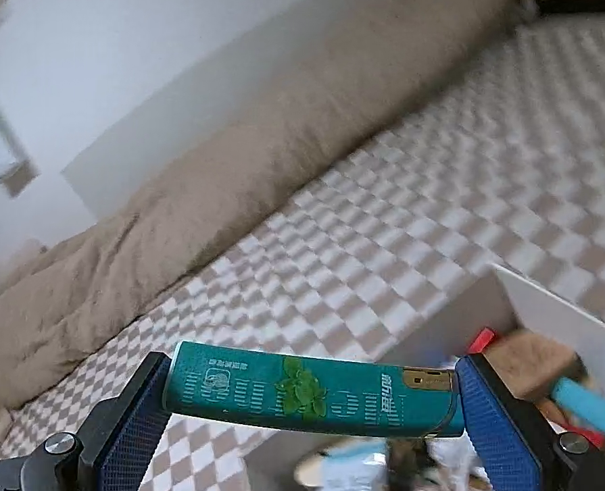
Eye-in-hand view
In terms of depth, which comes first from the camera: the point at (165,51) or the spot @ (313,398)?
It looks like the spot @ (313,398) is nearer.
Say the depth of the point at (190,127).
Approximately 115.4 cm.
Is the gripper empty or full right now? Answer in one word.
Full
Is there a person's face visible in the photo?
No, there isn't.
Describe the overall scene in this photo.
A gripper with two dark fingers holds a teal package with pale printing and a green leaf picture across the front of the view. Below and behind it is a light-coloured open box of assorted items, resting on a brown-and-white checkered cloth. A long beige fabric-covered shape runs along the far side of the cloth, in front of a pale wall.
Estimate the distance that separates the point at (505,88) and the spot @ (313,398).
Straight line: 86.4 cm.
